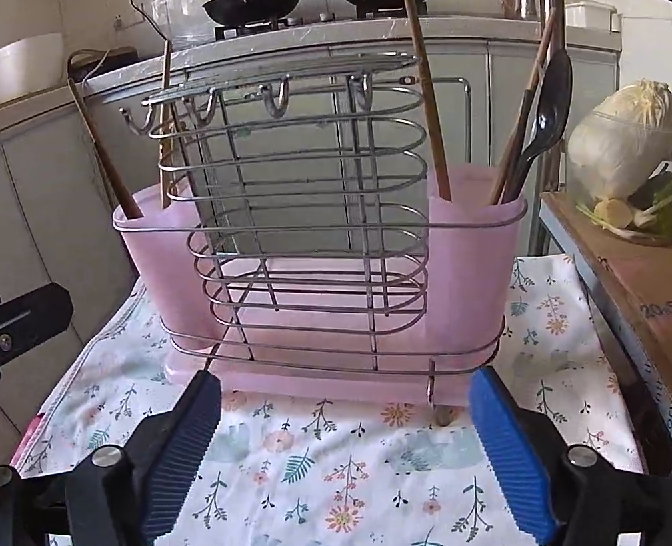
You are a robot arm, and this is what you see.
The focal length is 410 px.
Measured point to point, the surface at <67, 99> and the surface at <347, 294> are 113cm apart.
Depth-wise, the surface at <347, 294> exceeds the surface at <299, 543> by 14cm.
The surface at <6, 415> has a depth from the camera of 73cm.
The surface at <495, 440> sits 10cm from the camera.
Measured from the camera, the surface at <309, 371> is 30cm away.
